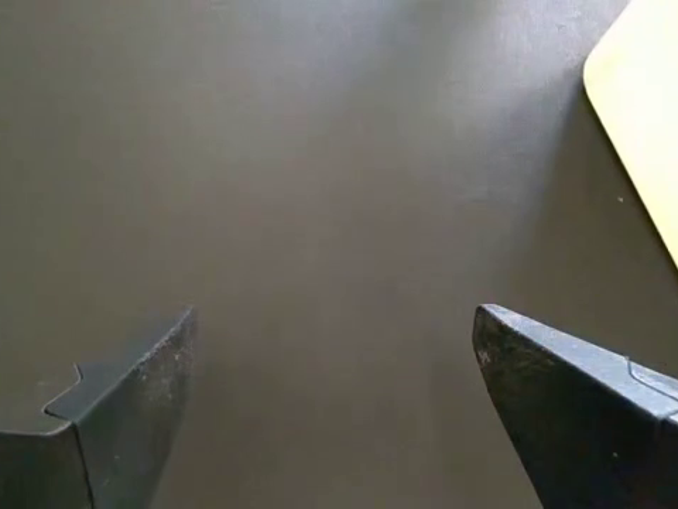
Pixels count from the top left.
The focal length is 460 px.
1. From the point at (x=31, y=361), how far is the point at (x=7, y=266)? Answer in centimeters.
approx. 3.4 cm
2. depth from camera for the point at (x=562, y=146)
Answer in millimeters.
approx. 194 mm
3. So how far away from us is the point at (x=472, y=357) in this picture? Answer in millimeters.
approx. 168 mm
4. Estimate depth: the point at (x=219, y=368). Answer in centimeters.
approx. 15.2 cm
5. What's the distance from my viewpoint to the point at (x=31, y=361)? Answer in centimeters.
approx. 14.2 cm
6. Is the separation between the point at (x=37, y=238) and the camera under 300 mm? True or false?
true
